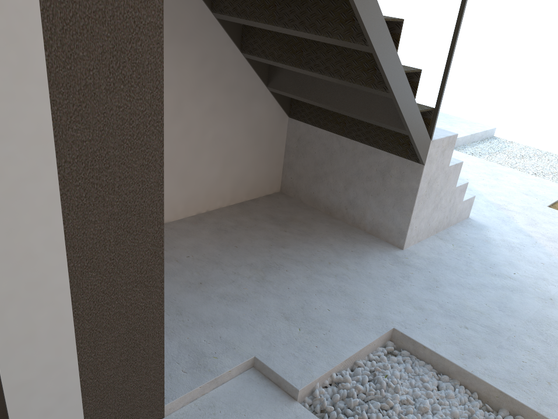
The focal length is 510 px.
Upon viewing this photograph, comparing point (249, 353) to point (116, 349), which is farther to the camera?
point (249, 353)

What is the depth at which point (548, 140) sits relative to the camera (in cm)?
997

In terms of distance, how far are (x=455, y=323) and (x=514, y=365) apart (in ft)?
1.18

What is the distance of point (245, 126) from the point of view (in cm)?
355

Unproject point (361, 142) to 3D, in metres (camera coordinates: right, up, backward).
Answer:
(0.54, 0.43, -3.41)

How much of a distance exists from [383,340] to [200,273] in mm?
1047

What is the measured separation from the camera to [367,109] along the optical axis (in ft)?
9.90

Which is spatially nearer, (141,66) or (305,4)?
(141,66)

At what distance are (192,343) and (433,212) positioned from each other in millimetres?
1950

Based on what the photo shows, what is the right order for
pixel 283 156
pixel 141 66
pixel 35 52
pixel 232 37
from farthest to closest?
pixel 283 156 → pixel 232 37 → pixel 141 66 → pixel 35 52

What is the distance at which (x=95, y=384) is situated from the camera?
163 centimetres

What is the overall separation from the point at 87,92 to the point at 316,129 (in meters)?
2.49

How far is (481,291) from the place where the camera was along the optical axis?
2.96 meters

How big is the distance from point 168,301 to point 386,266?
1.34m

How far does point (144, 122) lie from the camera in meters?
1.43

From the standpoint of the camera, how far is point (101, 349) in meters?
1.60

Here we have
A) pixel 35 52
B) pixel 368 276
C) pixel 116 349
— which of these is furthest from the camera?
pixel 368 276

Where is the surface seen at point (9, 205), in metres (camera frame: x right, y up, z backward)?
(-0.65, 0.01, -1.25)

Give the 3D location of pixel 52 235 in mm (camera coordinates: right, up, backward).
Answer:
(-593, -68, -1351)

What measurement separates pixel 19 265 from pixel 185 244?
70.8 inches

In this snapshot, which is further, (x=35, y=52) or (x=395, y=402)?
(x=395, y=402)

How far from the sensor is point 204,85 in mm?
3191

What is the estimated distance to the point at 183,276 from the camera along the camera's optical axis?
277 centimetres
